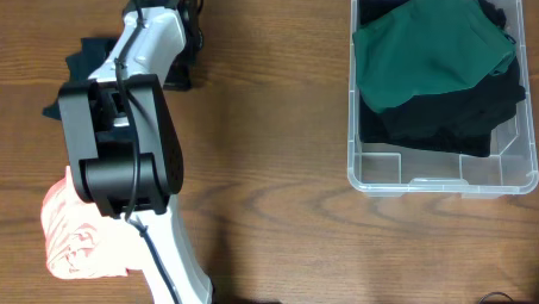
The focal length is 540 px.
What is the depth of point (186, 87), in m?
0.90
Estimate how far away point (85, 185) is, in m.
0.53
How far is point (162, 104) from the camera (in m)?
0.54
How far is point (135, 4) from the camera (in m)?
0.70
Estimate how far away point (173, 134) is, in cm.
57.0
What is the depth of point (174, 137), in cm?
57.3
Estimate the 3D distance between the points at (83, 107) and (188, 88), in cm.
38.4
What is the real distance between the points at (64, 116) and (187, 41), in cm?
22.9
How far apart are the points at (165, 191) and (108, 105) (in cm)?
10.6
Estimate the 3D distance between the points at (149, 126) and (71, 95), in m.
0.08
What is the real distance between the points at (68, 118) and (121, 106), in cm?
5.2
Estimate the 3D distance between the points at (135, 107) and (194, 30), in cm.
24.2
